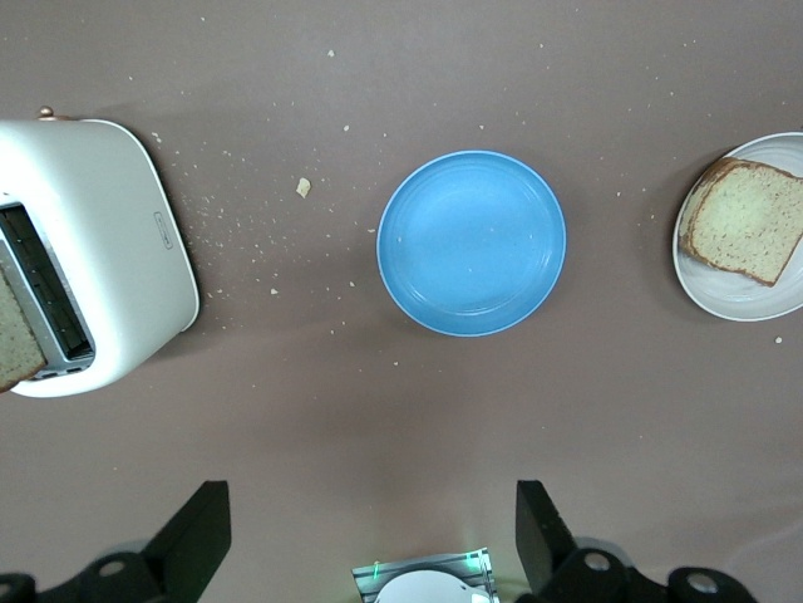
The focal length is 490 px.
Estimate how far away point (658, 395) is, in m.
0.594
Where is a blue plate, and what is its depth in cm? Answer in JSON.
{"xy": [472, 229], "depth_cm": 52.0}
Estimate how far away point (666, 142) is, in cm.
49.6
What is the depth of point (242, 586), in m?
0.702
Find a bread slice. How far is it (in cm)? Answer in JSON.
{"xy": [743, 216], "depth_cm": 48.7}
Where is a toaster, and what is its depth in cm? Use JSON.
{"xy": [93, 254], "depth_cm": 38.0}
